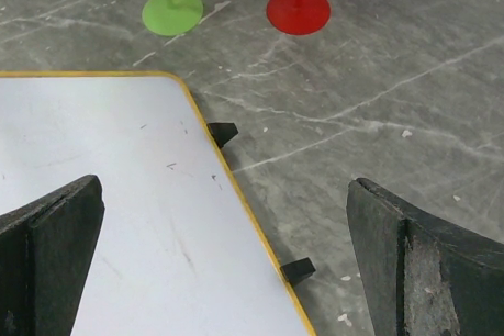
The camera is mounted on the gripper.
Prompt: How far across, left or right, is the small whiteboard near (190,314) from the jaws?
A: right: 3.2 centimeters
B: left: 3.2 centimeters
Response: B

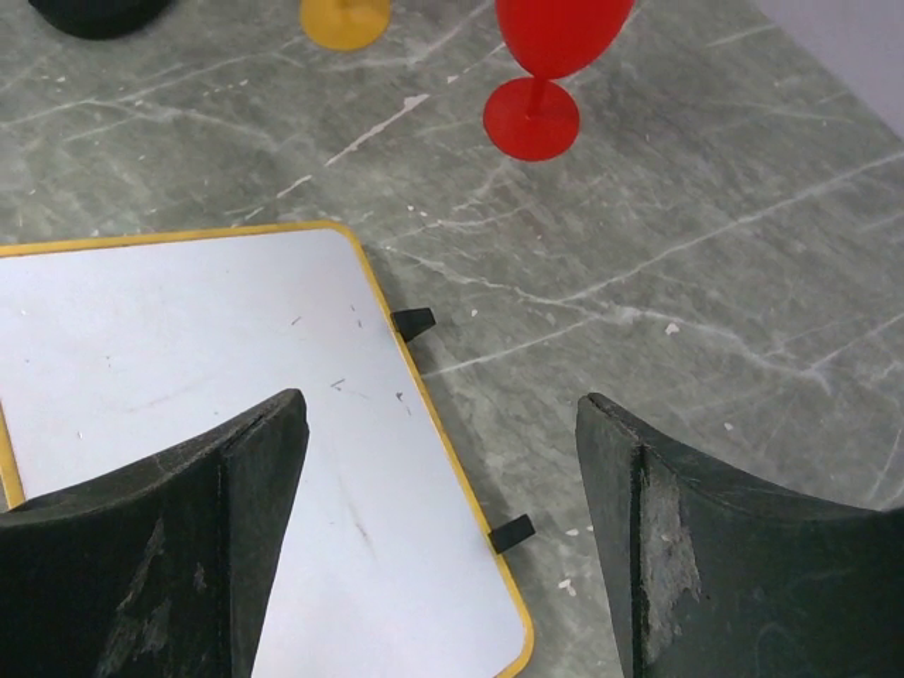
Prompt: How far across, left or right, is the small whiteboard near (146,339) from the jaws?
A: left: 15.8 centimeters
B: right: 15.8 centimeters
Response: A

